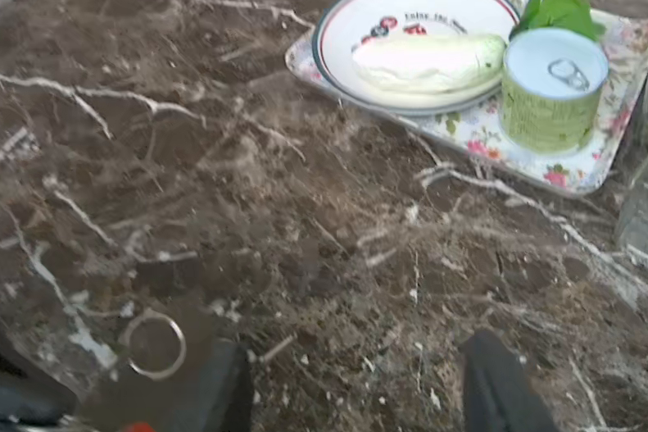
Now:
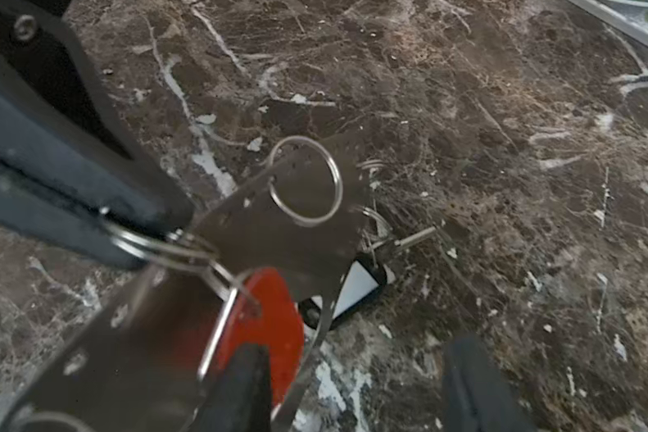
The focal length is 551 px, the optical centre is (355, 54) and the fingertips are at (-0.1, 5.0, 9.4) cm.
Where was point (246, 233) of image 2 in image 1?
[116, 401]
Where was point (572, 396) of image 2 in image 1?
out of view
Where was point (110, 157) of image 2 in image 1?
[11, 380]
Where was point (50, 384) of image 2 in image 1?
out of view
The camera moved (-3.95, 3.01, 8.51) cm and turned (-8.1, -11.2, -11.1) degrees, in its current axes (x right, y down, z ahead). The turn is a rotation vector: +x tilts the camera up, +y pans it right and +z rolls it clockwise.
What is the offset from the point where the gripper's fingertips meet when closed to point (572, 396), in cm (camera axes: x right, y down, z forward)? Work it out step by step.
In image 1: out of view, so can't triangulate
Depth ≈ 23.0 cm
Right of the camera ≈ 9.0 cm
Down from the camera ≈ 13.4 cm
Offset = (right, down, depth) - fingertips = (9.0, 13.4, 23.0) - (-0.1, 5.0, 9.4) = (9.1, 8.4, 13.6) cm
If I closed now, would that point be between the fingertips? no
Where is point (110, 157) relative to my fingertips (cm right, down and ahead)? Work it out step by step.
In image 1: (11, 380)
Lens distortion: small, but non-square pixels can throw off triangulation
Depth ≈ 10.6 cm
Right of the camera = (x - centre x) × depth / focal length = (110 - 355) × 10.6 / 551 = -4.7 cm
Down from the camera = (y - centre y) × depth / focal length = (157 - 54) × 10.6 / 551 = 2.0 cm
Offset = (right, down, depth) - fingertips = (-4.7, 2.0, 10.6) - (-0.1, 5.0, 9.4) = (-4.6, -3.0, 1.2) cm
If I closed now, would that point be between the fingertips? no
